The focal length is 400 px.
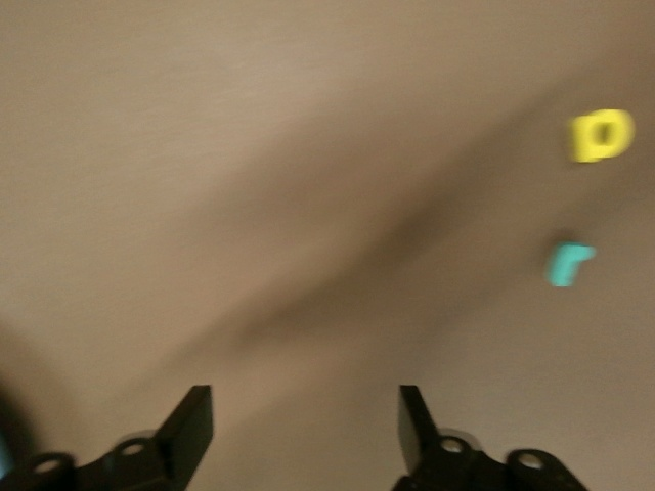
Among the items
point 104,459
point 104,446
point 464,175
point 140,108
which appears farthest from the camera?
point 104,446

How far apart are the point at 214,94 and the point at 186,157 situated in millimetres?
33

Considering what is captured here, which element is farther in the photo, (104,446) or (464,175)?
(104,446)

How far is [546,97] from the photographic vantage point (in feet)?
0.661

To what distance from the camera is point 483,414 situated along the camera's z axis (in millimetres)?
252

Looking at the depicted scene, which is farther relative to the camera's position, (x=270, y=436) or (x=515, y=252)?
(x=270, y=436)

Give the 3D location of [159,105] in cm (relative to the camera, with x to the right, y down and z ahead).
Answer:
(-8.2, -6.9, 18.9)

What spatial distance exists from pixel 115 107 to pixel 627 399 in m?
0.347

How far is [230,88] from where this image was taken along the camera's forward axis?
0.621 feet

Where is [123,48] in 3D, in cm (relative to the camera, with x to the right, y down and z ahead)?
(-9.6, -9.3, 18.1)

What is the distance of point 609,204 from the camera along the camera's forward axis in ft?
0.721

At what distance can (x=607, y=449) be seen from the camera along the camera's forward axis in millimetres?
267

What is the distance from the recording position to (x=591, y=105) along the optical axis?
0.204m

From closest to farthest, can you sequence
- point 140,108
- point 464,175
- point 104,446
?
point 140,108, point 464,175, point 104,446

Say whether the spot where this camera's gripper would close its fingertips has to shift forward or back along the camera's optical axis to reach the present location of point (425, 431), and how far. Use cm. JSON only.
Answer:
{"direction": "back", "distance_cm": 4.4}

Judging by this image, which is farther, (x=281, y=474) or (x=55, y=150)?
(x=281, y=474)

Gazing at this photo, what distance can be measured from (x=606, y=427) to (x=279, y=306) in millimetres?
233

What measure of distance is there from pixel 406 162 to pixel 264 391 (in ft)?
0.507

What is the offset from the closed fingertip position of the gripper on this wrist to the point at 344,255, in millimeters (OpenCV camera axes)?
(18, -59, 52)

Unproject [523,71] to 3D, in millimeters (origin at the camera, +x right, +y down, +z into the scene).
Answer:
(97, -90, 197)

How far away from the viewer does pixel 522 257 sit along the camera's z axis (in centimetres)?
22.4

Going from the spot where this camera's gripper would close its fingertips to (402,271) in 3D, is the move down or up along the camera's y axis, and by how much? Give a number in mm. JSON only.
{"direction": "up", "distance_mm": 50}

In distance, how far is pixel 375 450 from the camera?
25.3cm

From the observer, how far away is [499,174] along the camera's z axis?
21.1 cm

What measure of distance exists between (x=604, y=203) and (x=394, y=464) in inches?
8.02

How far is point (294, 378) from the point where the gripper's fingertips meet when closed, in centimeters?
7.2

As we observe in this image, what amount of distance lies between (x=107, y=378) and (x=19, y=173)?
11.9cm
